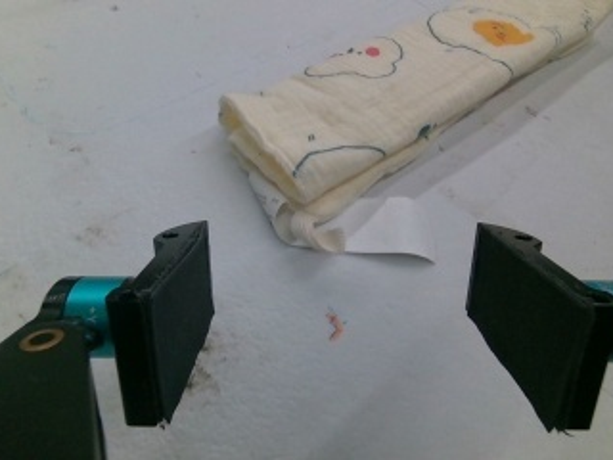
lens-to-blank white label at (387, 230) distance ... 184 millimetres
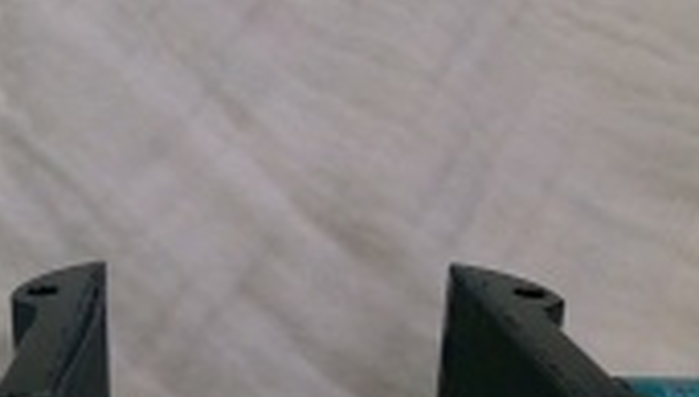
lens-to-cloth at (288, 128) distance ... 145 millimetres
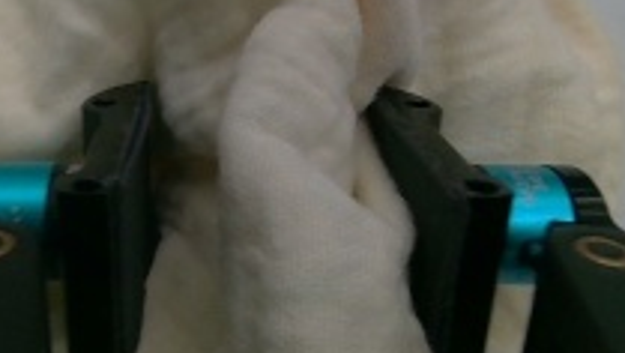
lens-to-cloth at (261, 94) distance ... 87 millimetres
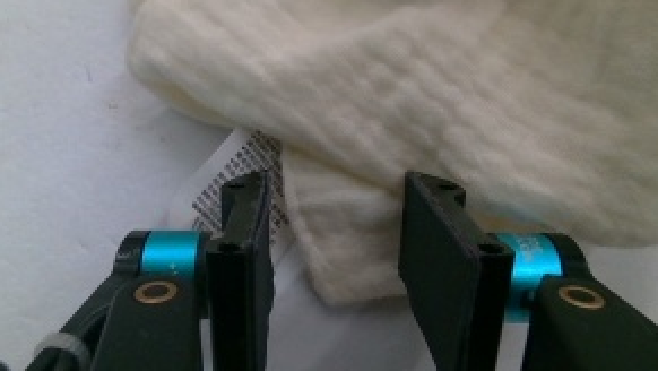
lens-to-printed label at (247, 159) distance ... 106 millimetres
